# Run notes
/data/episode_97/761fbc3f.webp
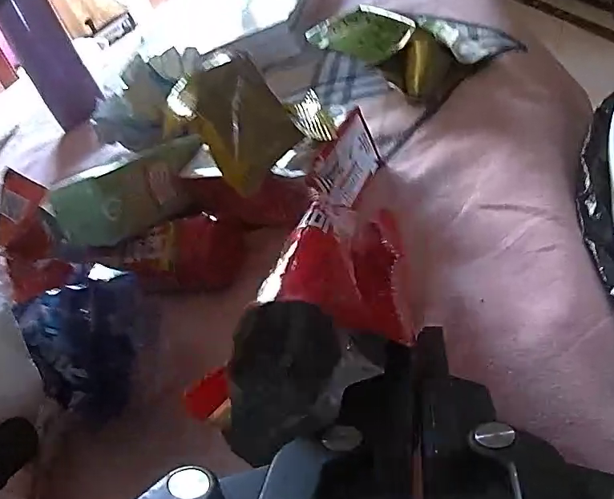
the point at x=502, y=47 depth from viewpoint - 9.4 inches
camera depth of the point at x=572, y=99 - 8.3 inches
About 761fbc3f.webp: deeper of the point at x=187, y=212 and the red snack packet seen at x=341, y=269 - the point at x=187, y=212
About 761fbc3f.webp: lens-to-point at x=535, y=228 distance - 5.9 inches
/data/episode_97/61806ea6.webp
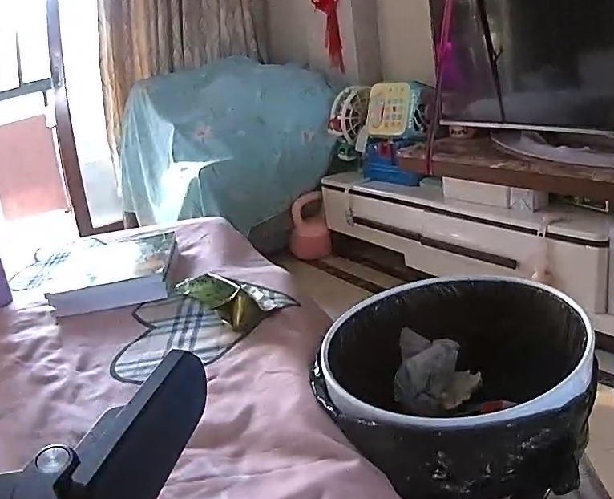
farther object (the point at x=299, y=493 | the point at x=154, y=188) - the point at x=154, y=188
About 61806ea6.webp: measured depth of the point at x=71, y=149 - 96.6 inches
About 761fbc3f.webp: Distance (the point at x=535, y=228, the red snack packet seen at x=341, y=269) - 3.1 inches
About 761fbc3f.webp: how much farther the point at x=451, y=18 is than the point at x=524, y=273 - 5.5 inches
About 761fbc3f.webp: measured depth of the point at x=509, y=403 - 4.8 inches
